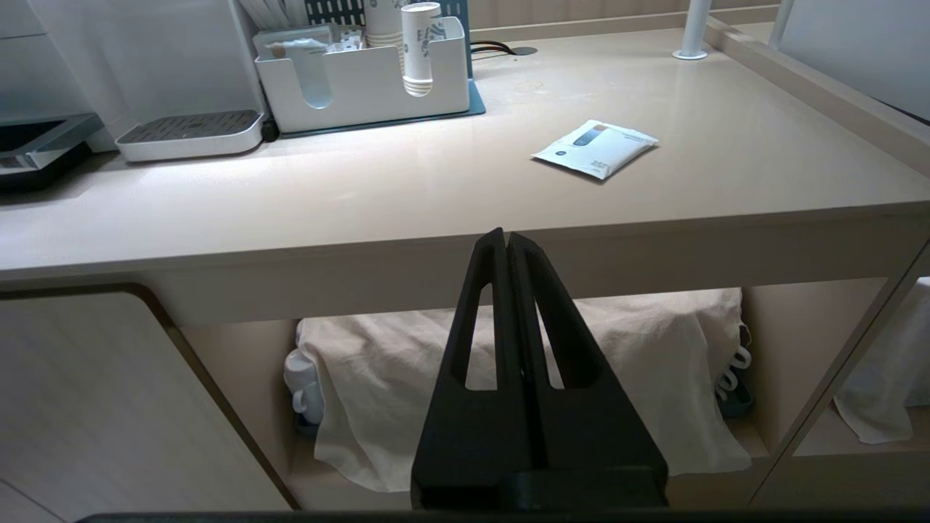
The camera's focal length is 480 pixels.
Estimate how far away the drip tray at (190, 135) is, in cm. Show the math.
True size ≈ 18.9 cm
Opposite edges: (116, 142), (260, 129)
Size in pixels = √((260 - 116)² + (142 - 129)²) = 145 px
Distance from the camera = focal length · true size / size in pixels = 480 · 18.9 / 145 = 62.6 cm
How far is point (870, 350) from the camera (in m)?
0.768
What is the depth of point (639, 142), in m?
0.557
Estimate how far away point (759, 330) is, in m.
0.760
